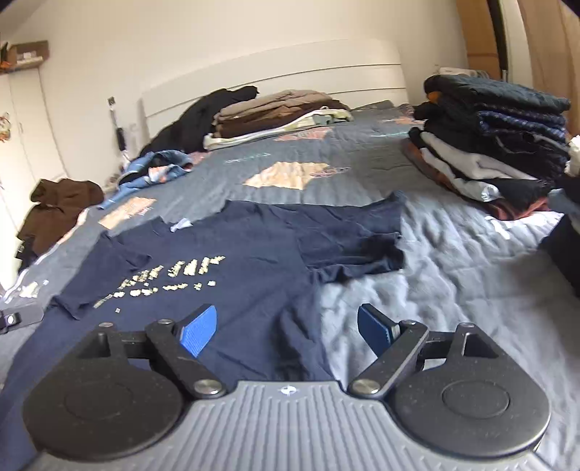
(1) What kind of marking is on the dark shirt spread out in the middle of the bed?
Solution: It has pale yellowish lettering printed on it.
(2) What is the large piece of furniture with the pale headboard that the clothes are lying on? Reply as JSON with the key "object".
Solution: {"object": "bed"}
(3) What's the range from the camera to the navy T-shirt seen at (232, 275)?
Solution: around 35.8 cm
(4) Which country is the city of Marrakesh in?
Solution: Marrakesh is in Morocco.
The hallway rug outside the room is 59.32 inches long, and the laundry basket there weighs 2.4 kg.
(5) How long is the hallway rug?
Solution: The hallway rug is 59.32 inches long.
(6) Which is the more faraway one, the spot at (190, 256) or the spot at (100, 205)?
Solution: the spot at (100, 205)
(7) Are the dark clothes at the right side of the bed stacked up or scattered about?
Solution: Stacked in a pile
